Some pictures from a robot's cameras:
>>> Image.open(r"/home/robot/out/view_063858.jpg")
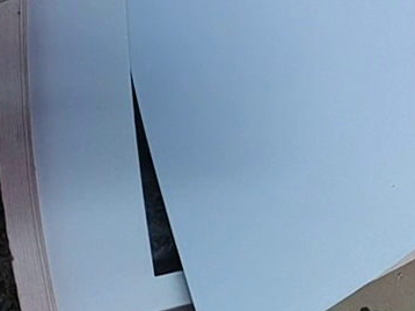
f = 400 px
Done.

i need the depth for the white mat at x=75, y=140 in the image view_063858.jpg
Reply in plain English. It's about 176 millimeters away.
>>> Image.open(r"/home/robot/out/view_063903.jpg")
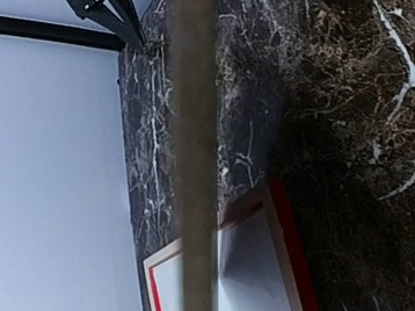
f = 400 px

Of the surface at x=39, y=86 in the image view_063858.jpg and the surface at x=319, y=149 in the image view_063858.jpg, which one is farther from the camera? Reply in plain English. The surface at x=319, y=149 in the image view_063858.jpg is the more distant one.
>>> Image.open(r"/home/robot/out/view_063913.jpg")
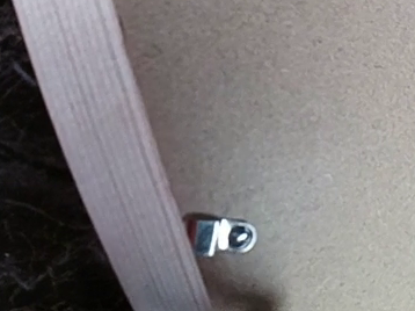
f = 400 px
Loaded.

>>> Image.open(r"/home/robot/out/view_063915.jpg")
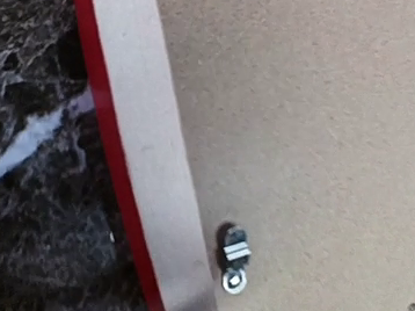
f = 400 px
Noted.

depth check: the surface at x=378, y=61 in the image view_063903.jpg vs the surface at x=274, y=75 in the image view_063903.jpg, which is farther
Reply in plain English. The more distant is the surface at x=274, y=75 in the image view_063903.jpg.
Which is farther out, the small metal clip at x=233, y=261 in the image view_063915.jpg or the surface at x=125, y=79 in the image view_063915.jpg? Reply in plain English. The small metal clip at x=233, y=261 in the image view_063915.jpg is deeper.
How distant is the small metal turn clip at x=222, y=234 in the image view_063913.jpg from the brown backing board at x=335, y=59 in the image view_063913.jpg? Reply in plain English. Straight line: 51 millimeters.
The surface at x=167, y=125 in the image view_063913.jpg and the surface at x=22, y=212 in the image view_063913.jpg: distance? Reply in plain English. I'd say 37 millimeters.
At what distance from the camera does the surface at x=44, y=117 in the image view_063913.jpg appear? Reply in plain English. The camera is 76 millimeters from the surface at x=44, y=117 in the image view_063913.jpg.
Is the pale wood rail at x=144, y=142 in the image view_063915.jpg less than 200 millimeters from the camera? yes
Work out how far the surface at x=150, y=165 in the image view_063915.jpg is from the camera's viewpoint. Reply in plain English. About 104 millimeters.
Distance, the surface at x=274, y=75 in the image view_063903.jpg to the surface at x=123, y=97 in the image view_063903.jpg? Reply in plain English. Roughly 477 millimeters.
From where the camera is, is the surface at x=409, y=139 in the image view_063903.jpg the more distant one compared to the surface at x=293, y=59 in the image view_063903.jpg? no
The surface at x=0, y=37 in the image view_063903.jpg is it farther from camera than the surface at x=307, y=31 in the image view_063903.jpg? yes
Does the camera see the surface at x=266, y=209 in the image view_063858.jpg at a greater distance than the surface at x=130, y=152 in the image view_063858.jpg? yes
